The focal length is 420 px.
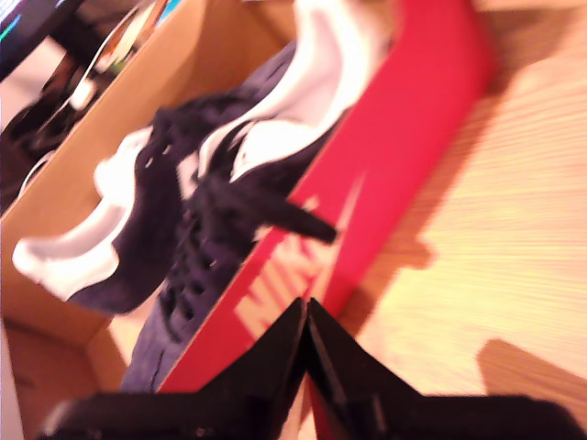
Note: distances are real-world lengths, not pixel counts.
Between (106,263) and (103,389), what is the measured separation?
120mm

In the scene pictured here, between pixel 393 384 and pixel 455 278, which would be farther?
pixel 455 278

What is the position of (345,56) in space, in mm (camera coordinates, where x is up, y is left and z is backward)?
(83, -23, -211)

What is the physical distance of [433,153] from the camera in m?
0.244

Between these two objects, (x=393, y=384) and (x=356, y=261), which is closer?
(x=393, y=384)

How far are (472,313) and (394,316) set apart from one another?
1.54 inches

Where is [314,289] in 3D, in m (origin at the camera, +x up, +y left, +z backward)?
(-0.035, -0.008, -0.211)

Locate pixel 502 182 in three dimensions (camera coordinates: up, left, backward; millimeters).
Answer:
(20, -108, -223)

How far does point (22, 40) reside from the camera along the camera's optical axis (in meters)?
0.729

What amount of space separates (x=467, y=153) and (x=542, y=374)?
0.128 m

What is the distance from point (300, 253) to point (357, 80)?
0.092 metres

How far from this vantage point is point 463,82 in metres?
0.235

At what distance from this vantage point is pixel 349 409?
7.0cm

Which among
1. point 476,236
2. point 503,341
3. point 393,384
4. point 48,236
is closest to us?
point 393,384

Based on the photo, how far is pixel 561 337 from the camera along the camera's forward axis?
17.2 cm

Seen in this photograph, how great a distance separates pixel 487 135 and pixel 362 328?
13.4 centimetres

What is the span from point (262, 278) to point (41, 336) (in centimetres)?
27.4

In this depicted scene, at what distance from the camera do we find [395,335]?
8.47 inches

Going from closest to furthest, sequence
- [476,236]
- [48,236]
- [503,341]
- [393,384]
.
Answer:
[393,384]
[503,341]
[476,236]
[48,236]

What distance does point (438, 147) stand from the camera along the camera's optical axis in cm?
24.5

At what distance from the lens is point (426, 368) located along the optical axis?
197mm

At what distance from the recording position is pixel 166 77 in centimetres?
32.6

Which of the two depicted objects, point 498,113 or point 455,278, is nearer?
point 455,278
